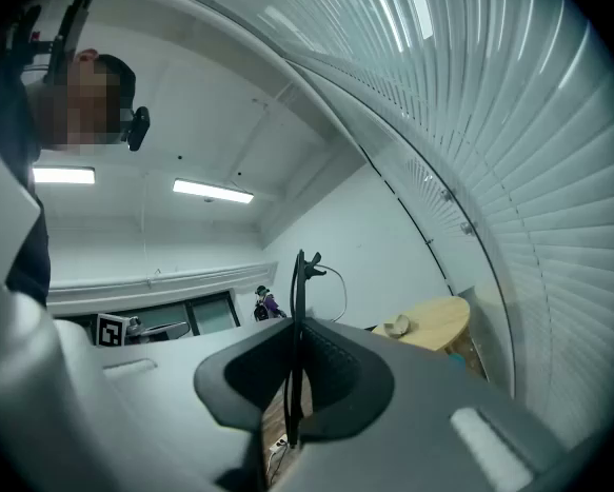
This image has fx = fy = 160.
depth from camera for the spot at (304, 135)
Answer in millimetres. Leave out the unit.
2322
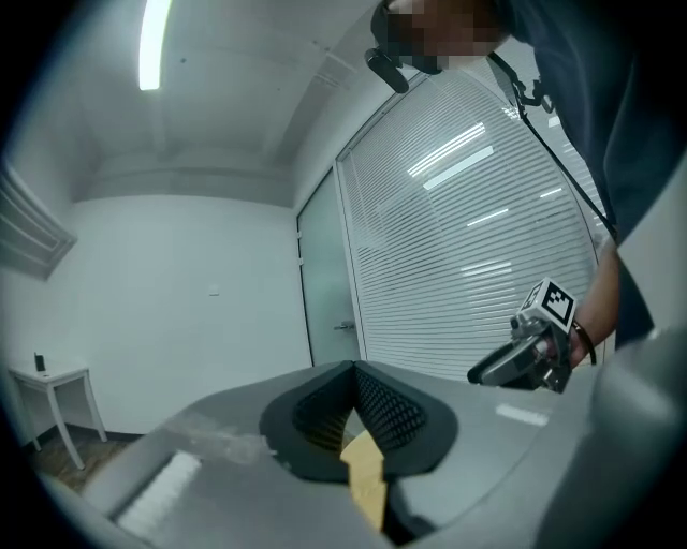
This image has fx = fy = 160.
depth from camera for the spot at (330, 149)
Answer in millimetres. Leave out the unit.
1262
